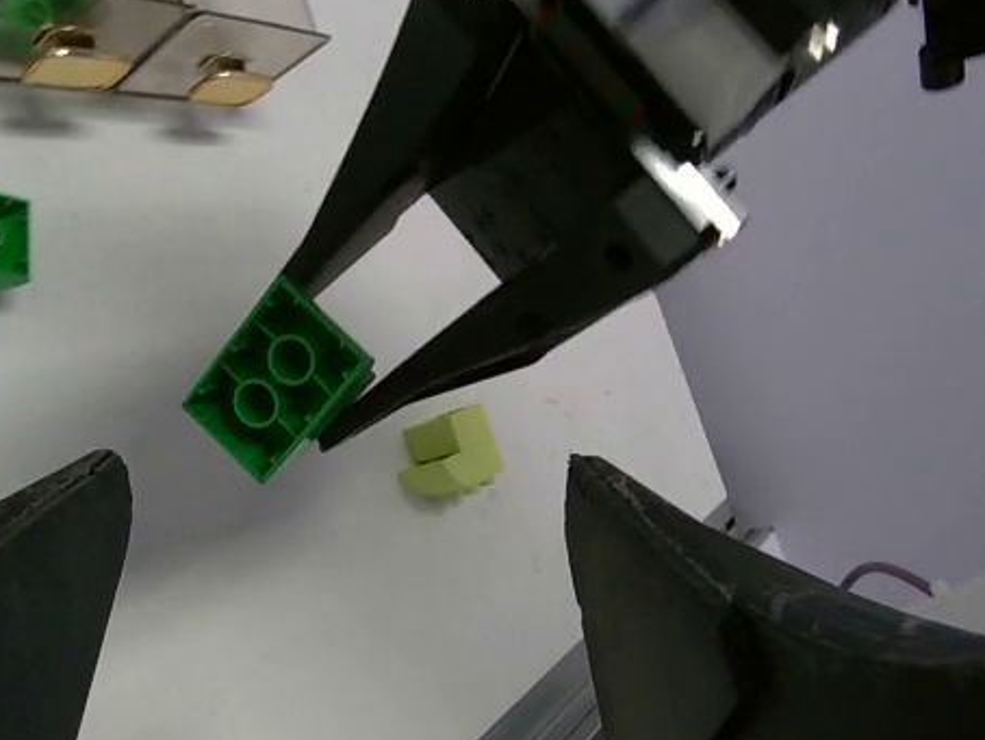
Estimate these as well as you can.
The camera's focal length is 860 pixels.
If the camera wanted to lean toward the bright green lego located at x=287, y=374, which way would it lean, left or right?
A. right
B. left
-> B
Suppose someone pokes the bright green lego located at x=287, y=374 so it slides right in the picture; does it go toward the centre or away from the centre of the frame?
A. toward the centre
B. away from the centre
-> A
